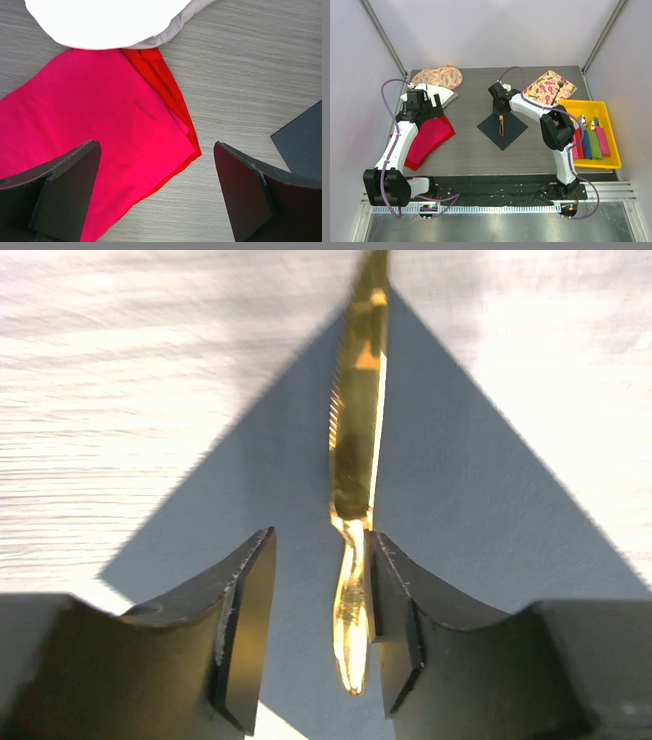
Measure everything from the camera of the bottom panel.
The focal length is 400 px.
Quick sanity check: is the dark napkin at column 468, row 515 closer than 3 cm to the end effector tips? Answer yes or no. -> No
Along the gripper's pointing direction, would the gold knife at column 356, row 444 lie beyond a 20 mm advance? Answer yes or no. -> Yes
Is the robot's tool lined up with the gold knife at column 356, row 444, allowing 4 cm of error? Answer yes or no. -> Yes
